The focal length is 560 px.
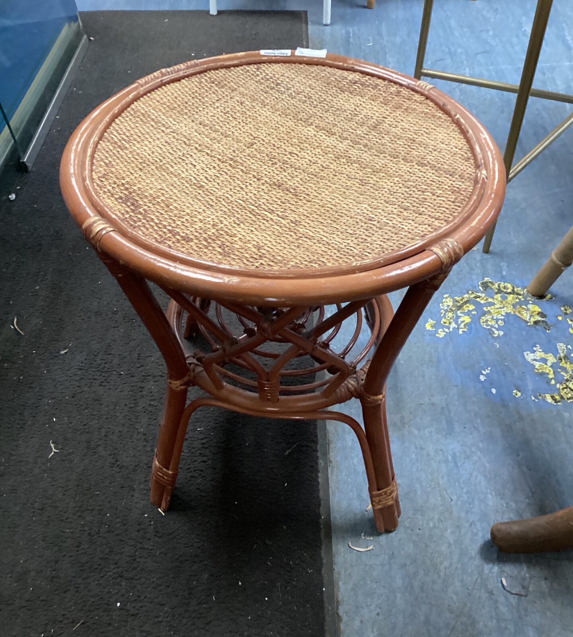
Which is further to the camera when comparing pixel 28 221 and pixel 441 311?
pixel 28 221

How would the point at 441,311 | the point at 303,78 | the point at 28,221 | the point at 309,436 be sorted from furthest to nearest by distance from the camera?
the point at 28,221
the point at 441,311
the point at 309,436
the point at 303,78

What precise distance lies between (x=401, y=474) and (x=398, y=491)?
0.04 m

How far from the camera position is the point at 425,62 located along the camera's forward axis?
230 cm

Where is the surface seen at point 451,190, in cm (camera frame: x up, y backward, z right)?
(18, -79, 23)

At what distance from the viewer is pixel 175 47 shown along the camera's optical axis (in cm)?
245

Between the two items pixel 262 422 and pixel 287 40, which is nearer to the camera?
pixel 262 422

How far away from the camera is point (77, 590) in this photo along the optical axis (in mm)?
1041

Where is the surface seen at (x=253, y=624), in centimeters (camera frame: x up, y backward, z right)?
(-55, -99, -6)

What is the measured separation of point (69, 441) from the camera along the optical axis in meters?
1.25

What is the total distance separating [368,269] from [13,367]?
1078mm

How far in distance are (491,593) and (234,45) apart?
230cm

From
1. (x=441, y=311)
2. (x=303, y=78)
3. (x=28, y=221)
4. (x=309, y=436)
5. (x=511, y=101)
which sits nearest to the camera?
(x=303, y=78)

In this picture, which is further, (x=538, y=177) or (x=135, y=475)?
(x=538, y=177)

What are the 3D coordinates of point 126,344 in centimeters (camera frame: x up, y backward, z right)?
(-7, -144, -41)

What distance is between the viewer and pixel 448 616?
1002mm

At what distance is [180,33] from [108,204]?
214 centimetres

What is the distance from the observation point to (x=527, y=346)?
1.40 metres

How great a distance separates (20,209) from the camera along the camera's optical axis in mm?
1804

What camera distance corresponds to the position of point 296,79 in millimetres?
1023

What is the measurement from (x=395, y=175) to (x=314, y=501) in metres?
0.68

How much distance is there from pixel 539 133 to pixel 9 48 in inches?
74.8

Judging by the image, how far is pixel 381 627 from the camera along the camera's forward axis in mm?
992
